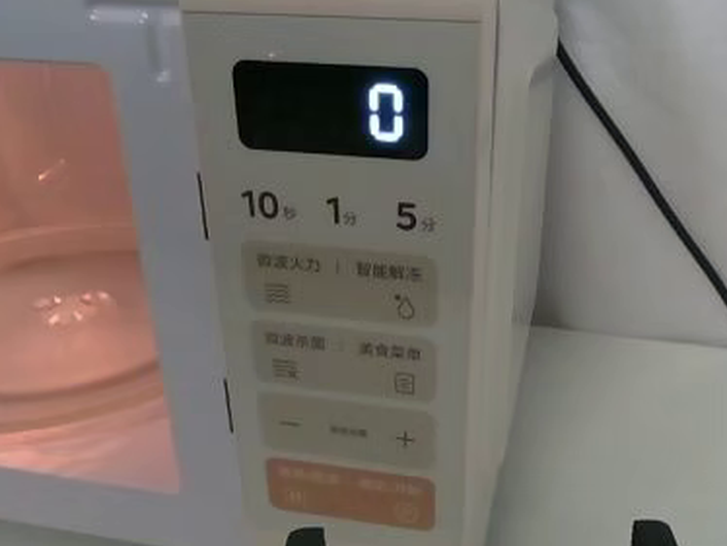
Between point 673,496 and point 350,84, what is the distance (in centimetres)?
29.1

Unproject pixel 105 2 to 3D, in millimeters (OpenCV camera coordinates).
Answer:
(-67, -71, 209)

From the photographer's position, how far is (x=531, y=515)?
0.372 metres

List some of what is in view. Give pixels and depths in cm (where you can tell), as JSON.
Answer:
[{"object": "black cable", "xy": [657, 195]}, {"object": "control panel", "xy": [337, 271], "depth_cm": 22.4}, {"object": "orange key", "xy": [348, 496], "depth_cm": 25.9}]

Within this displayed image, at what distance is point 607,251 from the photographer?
507 millimetres

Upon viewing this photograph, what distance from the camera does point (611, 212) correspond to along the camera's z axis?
49.4 centimetres

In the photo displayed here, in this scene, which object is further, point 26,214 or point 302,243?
point 26,214

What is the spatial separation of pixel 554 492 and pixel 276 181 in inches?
9.84

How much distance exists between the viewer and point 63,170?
1.979ft

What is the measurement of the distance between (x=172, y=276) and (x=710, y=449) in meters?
0.318

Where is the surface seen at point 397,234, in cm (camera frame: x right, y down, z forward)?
(1.0, -1.1, 21.4)

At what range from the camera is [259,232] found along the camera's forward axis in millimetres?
226

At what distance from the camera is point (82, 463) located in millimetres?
345

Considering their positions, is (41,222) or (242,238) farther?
(41,222)

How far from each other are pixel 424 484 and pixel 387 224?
9.1cm

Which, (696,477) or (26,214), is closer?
(696,477)

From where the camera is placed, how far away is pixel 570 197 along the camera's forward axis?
499 millimetres

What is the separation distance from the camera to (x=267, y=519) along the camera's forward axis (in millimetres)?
275
